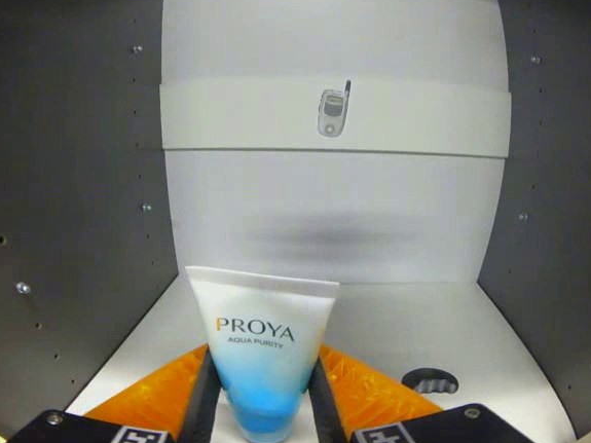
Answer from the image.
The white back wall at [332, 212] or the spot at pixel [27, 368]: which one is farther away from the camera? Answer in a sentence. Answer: Between the white back wall at [332, 212] and the spot at pixel [27, 368], the greater distance from the camera belongs to the white back wall at [332, 212].
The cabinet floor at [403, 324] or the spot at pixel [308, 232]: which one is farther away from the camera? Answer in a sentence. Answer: Between the cabinet floor at [403, 324] and the spot at pixel [308, 232], the greater distance from the camera belongs to the spot at pixel [308, 232].
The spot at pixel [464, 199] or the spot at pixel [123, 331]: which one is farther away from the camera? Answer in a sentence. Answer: Between the spot at pixel [464, 199] and the spot at pixel [123, 331], the greater distance from the camera belongs to the spot at pixel [464, 199].
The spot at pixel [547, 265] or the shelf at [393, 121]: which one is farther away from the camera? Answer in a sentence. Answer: Between the spot at pixel [547, 265] and the shelf at [393, 121], the greater distance from the camera belongs to the shelf at [393, 121].
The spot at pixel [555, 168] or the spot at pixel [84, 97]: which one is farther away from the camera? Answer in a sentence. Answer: Between the spot at pixel [555, 168] and the spot at pixel [84, 97], the greater distance from the camera belongs to the spot at pixel [555, 168].
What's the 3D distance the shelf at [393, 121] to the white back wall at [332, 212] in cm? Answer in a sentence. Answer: The white back wall at [332, 212] lies at a distance from the shelf at [393, 121] of about 11.3 centimeters.
